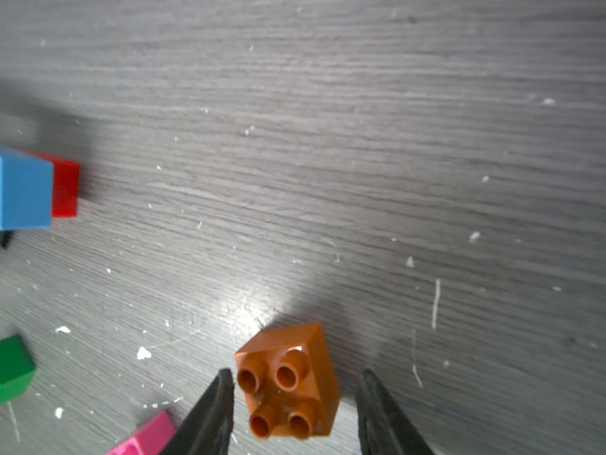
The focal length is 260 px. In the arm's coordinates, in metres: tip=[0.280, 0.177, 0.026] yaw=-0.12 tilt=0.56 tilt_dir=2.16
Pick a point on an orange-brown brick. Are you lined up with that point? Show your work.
Orange-brown brick: pixel (289, 392)
Where the gripper would land: (303, 381)
Gap right in the image ≈ -0.004 m
Gap up in the image ≈ -0.002 m
Image right, in the arm's axes = (cos(yaw), sin(yaw)) = (cos(-0.12), sin(-0.12)) = (0.993, -0.120)
Image up, in the arm's axes = (-sin(yaw), cos(yaw)) = (0.120, 0.993)
Move = gap right * image right + gap up * image up = -0.004 * (0.993, -0.120) + (-0.002) * (0.120, 0.993) = (-0.004, -0.002) m
Target = tip + move = (0.280, 0.177) + (-0.004, -0.002) = (0.276, 0.175) m
Distance to move = sqrt((-0.004)^2 + (-0.002)^2) = 0.004 m
Lined up (within 0.02 m)? 0.004 < 0.02, so yes
